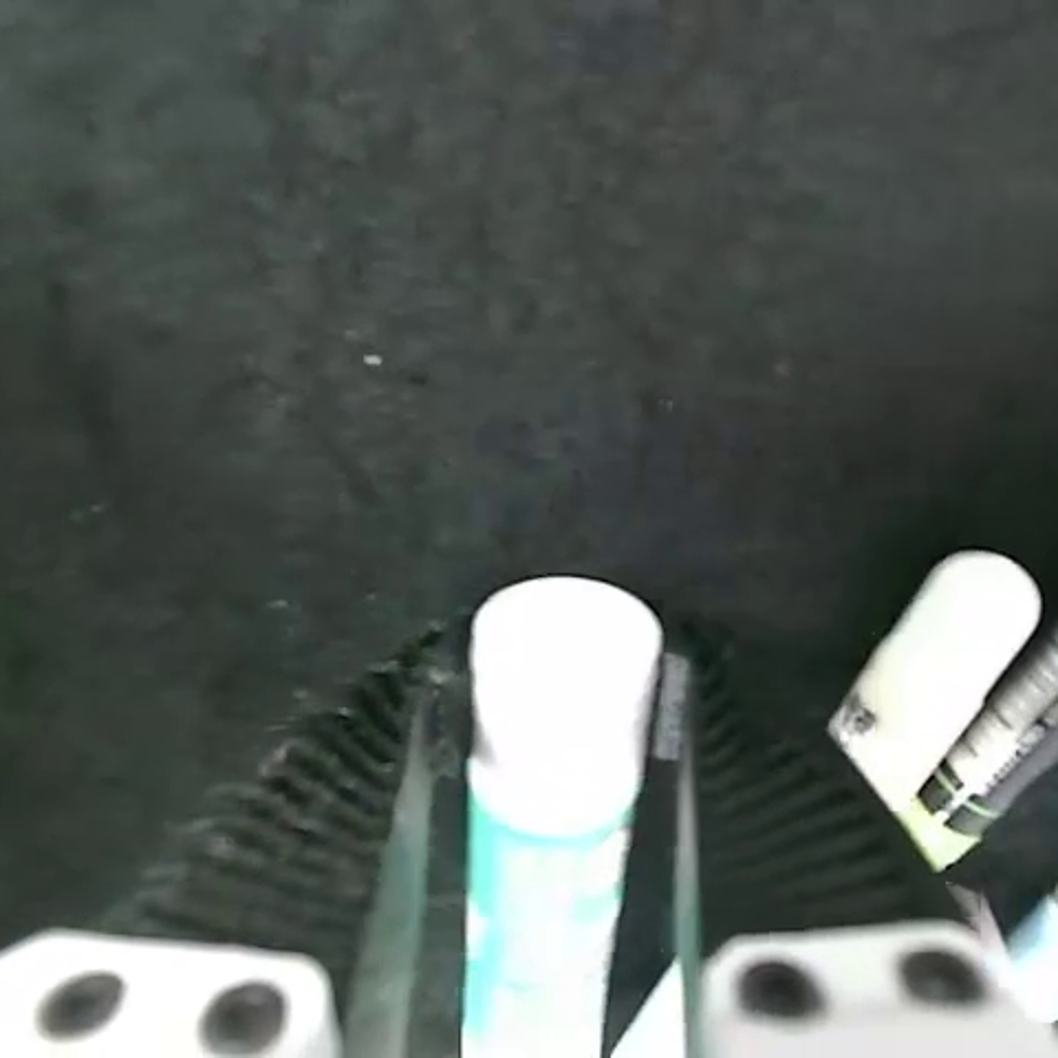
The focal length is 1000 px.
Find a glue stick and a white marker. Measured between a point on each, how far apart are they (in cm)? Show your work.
Glue stick: pixel (565, 649), depth ~ 11.3 cm
White marker: pixel (924, 684), depth ~ 11.4 cm
Offset in the image plane ~ 4.1 cm
Depth offset = 11.4 - 11.3 = 0.1 cm
Straight-line distance = sqrt(offset in the image plane**2 + depth offset**2) = sqrt(4.1**2 + 0.1**2) = 4.1 cm
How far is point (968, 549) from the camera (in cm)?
11.5
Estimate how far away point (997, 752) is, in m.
0.120
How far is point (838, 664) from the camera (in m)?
0.124
